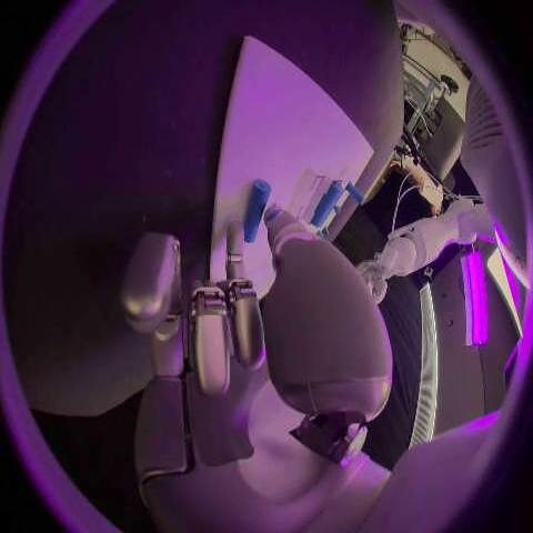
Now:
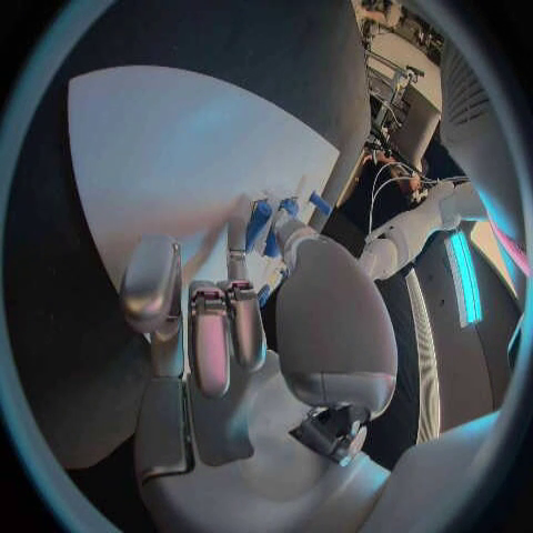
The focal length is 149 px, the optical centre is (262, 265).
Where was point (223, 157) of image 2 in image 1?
[305, 134]
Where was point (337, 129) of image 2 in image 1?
[374, 129]
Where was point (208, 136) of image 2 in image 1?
[301, 116]
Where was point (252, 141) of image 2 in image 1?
[322, 128]
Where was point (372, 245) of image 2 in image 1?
[394, 242]
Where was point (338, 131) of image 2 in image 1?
[375, 131]
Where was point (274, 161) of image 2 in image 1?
[331, 147]
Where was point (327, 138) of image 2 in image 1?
[366, 136]
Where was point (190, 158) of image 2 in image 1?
[289, 127]
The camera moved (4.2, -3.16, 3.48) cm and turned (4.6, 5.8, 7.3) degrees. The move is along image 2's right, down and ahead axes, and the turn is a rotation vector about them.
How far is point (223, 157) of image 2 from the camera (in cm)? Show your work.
Same point in image 1: (305, 134)
Lens distortion: too large to triangulate
Depth ≈ 9.0 cm
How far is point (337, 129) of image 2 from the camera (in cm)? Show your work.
Same point in image 1: (374, 129)
Lens distortion: too large to triangulate
Depth ≈ 20.5 cm
